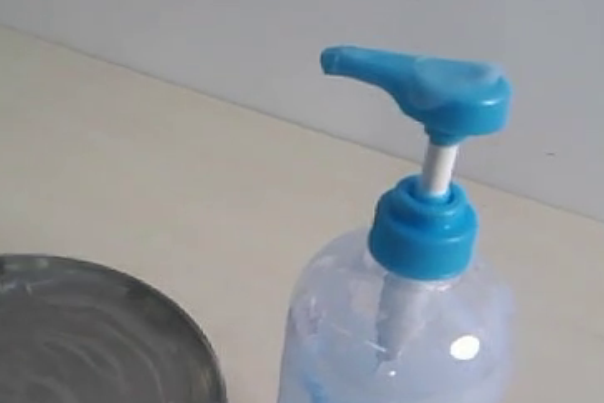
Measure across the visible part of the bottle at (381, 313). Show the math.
True size ≈ 8.0 cm
Edges: (291, 302), (509, 330)
Size in the image = √((509 - 291)² + (330 - 302)²) = 220 px
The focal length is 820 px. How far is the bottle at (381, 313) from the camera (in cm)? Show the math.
Distance from the camera = focal length × true size / size in the image = 820 × 8.0 / 220 = 29.8 cm
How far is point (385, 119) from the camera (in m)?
0.704
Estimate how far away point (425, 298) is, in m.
0.285
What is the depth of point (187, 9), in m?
0.742
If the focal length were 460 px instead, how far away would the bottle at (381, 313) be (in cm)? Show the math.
Distance from the camera = focal length × true size / size in the image = 460 × 8.0 / 220 = 16.7 cm
